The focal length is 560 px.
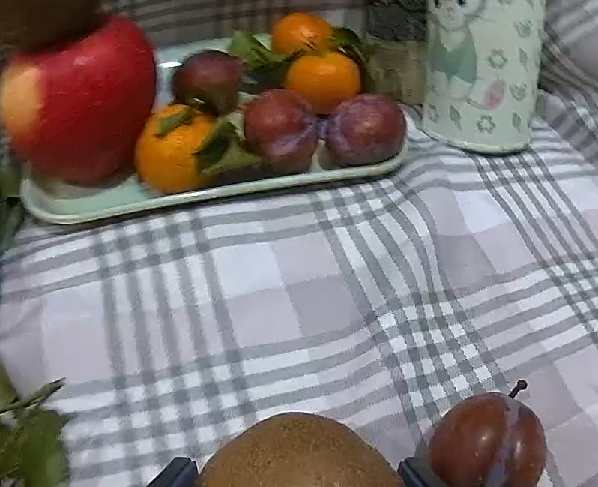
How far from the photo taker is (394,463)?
0.173 metres

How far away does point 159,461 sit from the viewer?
6.68 inches

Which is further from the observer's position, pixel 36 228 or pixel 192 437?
pixel 36 228

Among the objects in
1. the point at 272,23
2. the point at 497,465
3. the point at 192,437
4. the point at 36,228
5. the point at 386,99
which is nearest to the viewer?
the point at 497,465

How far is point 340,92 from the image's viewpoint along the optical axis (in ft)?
0.922

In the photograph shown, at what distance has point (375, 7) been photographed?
1.024 ft

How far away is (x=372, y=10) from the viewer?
12.40 inches

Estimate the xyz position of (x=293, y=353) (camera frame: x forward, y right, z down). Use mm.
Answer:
(201, -2, 40)

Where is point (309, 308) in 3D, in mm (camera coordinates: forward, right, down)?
(216, 4, 25)

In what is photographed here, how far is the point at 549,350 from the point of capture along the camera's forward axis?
0.686 feet

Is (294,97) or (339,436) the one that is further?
(294,97)

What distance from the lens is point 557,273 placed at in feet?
0.781

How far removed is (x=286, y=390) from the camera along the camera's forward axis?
191mm

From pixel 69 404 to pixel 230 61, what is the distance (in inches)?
7.25

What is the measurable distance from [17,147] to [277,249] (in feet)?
0.408

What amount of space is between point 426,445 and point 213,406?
0.075m

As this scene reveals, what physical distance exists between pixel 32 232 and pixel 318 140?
0.440 ft

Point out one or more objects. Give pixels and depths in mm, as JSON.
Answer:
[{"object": "red apple", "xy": [82, 103], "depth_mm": 212}, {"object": "checked cloth", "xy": [558, 272], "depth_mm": 238}, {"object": "pale green tray", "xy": [146, 200], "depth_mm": 237}, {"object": "plum", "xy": [487, 446], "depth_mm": 152}, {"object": "cartoon-printed bottle", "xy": [483, 1], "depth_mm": 244}, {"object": "dark can", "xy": [395, 1], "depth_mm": 300}]
